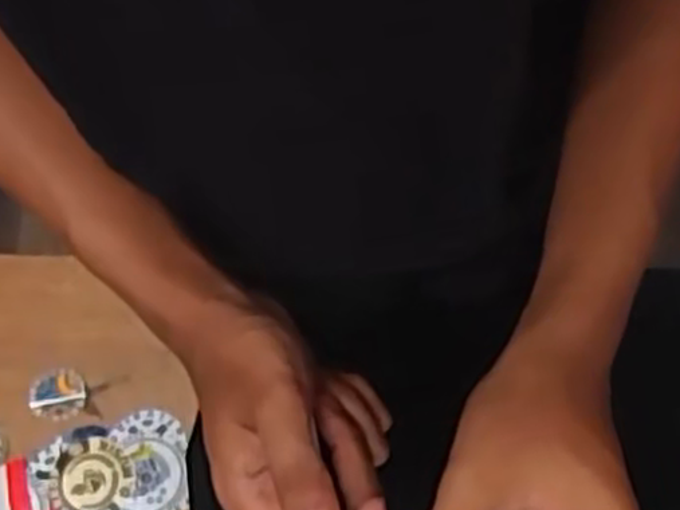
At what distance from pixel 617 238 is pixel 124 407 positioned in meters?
0.465

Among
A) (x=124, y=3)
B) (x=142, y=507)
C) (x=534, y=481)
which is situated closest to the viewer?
(x=534, y=481)

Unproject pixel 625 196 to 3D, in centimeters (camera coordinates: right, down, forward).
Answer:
(12.1, -2.5, 40.4)

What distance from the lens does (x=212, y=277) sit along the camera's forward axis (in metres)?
0.452

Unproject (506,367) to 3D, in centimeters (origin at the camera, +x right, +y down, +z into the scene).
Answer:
(6.6, 4.4, 38.0)

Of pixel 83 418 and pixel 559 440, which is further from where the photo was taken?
pixel 83 418

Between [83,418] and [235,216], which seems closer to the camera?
[235,216]

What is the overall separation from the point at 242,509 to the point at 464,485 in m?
0.098

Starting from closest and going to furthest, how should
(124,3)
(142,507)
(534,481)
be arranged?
(534,481) → (124,3) → (142,507)

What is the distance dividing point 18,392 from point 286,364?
0.419m

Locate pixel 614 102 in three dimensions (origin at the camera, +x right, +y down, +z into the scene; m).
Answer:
(0.124, -0.068, 0.427)

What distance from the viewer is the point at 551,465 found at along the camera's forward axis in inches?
14.17

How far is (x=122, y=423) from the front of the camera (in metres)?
0.746

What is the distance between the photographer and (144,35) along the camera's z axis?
1.543 ft

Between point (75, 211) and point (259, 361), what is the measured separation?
118mm

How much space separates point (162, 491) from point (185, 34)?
37.9cm

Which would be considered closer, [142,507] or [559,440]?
[559,440]

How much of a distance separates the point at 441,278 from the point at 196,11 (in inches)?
9.57

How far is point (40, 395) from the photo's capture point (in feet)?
2.474

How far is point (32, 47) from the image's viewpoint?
448 millimetres

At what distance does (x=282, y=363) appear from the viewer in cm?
40.7

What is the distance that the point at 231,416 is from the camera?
0.414m

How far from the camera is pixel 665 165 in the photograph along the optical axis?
411 millimetres
